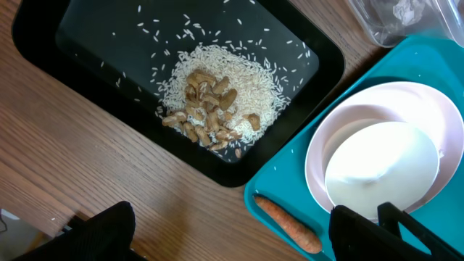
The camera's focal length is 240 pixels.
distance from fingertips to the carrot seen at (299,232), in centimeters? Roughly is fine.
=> 26 centimeters, roughly.
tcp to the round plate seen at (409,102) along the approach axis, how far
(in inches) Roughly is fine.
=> About 7 inches, forward only.
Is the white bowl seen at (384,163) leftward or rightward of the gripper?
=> The white bowl seen at (384,163)? right.
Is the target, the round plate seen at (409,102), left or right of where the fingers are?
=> Pretty sure it's right.
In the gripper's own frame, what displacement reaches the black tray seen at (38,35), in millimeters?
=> The gripper should go 200 millimeters left, 55 millimeters up and 187 millimeters forward.
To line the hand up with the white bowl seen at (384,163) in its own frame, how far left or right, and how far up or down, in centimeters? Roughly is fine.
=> The alignment correction needed for the white bowl seen at (384,163) in the end effector's frame is 19 centimeters right and 10 centimeters down.
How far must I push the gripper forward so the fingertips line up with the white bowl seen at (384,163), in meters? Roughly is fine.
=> Close to 0.18 meters.
